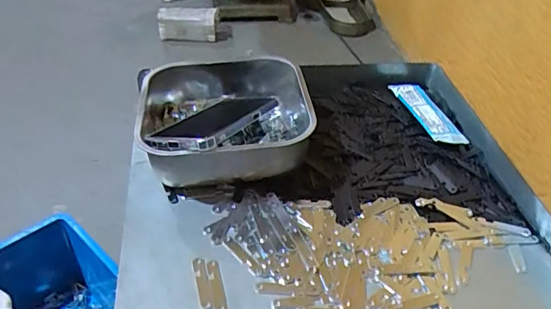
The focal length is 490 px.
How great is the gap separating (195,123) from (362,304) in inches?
11.04

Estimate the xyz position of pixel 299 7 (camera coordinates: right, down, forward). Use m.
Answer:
(0.119, -0.738, 2.468)

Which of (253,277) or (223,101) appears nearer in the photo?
(253,277)

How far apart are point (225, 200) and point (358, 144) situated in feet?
0.547

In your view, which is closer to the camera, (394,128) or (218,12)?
(394,128)

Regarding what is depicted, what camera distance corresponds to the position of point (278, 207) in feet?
1.613

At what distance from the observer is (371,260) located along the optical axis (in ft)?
1.451

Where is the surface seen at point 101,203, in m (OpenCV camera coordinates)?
(-0.603, 0.168, 1.710)

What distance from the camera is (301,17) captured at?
247.6cm

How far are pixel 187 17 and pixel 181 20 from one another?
0.056 meters

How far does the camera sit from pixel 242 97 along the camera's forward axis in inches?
24.01

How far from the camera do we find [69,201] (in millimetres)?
1744

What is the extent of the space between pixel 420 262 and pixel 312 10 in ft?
7.212

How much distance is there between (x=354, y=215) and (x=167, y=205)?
0.184 meters

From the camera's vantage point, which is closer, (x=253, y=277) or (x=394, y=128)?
(x=253, y=277)

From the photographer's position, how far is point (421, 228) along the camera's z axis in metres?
0.475

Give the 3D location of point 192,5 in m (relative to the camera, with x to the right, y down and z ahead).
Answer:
(-0.391, -0.702, 2.319)

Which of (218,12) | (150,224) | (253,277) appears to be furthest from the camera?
(218,12)

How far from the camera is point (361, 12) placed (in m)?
2.447

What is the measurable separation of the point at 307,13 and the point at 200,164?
7.087 ft

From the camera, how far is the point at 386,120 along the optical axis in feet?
1.963

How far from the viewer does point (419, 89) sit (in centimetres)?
63.2

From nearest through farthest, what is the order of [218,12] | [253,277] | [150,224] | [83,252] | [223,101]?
[253,277] < [150,224] < [223,101] < [83,252] < [218,12]
